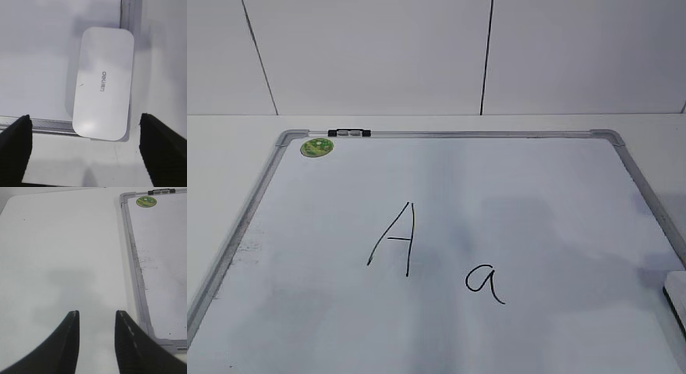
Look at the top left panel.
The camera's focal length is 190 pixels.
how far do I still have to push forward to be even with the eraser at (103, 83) approx. 0.097m
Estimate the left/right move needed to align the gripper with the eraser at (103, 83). right by 0.022m
